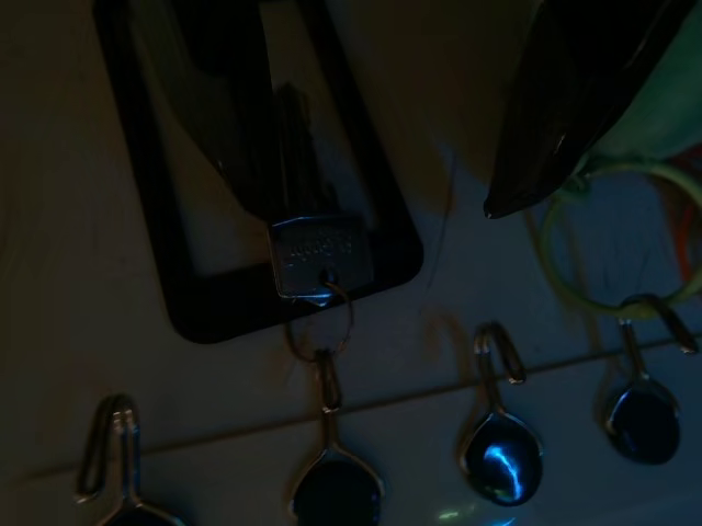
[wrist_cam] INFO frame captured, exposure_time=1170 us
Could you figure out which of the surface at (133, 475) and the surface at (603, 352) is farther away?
The surface at (603, 352) is more distant.

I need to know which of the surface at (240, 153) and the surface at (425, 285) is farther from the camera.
It's the surface at (425, 285).

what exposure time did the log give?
1170 us

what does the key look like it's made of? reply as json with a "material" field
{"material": "metal"}

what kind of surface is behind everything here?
a pale, flat surface with a seam

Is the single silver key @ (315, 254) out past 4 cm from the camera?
yes

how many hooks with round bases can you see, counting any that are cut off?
there are four hooks in view.

